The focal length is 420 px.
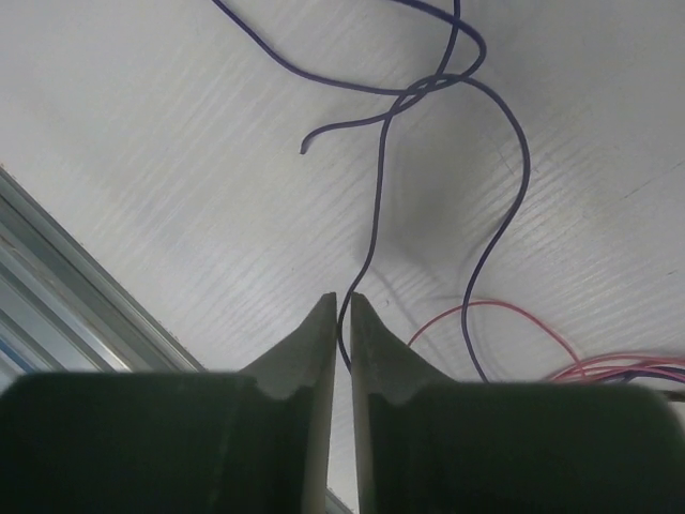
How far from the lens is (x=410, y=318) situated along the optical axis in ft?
0.578

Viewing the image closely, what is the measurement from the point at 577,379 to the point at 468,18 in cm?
14.2

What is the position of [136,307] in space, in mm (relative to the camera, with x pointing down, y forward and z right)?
(23, 213, -106)

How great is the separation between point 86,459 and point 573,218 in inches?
6.13

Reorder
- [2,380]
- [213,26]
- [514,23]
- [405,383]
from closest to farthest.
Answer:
[405,383] → [514,23] → [213,26] → [2,380]

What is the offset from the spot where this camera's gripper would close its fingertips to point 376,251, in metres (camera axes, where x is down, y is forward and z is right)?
(-0.022, 0.019, 0.014)

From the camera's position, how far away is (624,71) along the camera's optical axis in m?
0.127

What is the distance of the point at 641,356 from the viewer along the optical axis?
158 mm

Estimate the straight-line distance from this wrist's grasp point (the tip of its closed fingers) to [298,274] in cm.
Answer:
3.9

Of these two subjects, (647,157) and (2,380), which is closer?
(647,157)

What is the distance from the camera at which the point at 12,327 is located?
9.41 inches

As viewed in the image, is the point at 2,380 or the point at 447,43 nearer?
the point at 447,43

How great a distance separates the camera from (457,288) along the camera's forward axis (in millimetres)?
166

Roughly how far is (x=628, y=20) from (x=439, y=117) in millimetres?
60

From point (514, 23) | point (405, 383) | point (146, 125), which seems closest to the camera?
point (405, 383)

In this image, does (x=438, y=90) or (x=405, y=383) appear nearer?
(x=405, y=383)

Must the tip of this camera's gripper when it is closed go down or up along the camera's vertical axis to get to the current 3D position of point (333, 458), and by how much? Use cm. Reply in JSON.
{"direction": "down", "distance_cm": 8.7}

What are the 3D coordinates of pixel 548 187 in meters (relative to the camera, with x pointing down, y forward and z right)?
(-0.026, 0.144, 0.071)

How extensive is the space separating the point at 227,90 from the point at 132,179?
2.44 inches

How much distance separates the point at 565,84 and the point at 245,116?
112 millimetres

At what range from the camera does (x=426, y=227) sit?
16.0 cm

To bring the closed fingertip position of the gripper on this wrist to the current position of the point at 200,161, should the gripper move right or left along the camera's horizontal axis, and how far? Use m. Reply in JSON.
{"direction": "left", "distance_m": 0.058}

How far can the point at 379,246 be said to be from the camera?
167 millimetres

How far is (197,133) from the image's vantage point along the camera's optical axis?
0.549 feet

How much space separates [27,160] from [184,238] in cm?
8.4

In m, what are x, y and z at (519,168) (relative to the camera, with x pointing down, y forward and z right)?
(-0.033, 0.144, 0.061)

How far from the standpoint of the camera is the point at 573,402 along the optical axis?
0.108 ft
